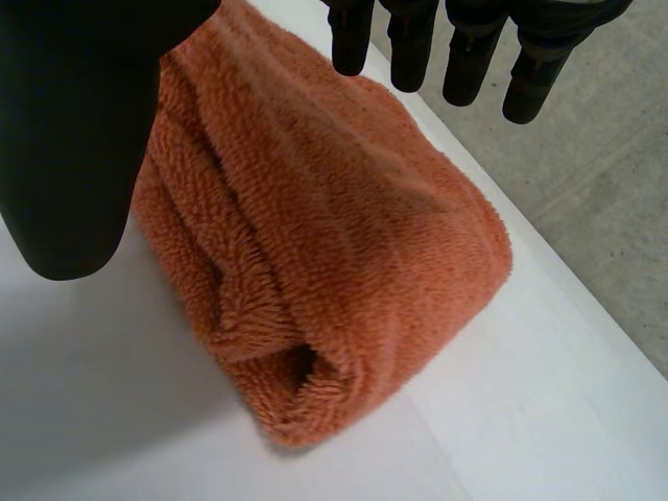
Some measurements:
Input: Find the depth of the spot at pixel 663,351. Report lengths in inches. Roughly is fine. Format: JSON
Output: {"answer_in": 22}
Input: Can you tell how much farther the camera is from the spot at pixel 485,96 than from the spot at pixel 565,281 (inches)? Roughly is fine. Format: JSON
Output: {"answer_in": 5}
Input: Is the separation between the spot at pixel 613,327 and the camera under 32 inches? Format: JSON
Output: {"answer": true}
Input: Where along the depth axis is the spot at pixel 590,277, counting from the camera (inches)? Roughly is fine. Format: JSON
Output: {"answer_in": 24}
Input: Find the distance between the spot at pixel 592,281 and the camera. Report lengths in inches. Roughly is fine. Format: JSON
Output: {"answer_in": 23}
Input: distance the spot at pixel 485,96 and the spot at pixel 613,327
Report lengths in inches. Roughly is fine. Format: JSON
Output: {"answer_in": 16}
